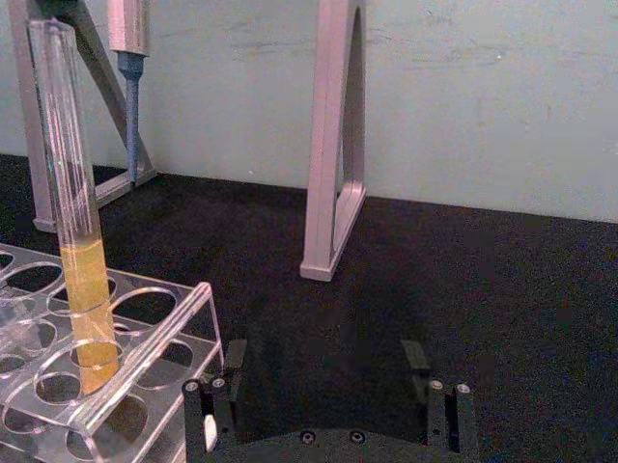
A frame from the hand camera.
Checking the spot at x=471, y=187 against the spot at x=577, y=47, the farther from the camera turns out to be the spot at x=471, y=187.
The camera sees the spot at x=514, y=340 at a depth of 0.246m.
The spot at x=519, y=438 is at a depth of 0.189m.
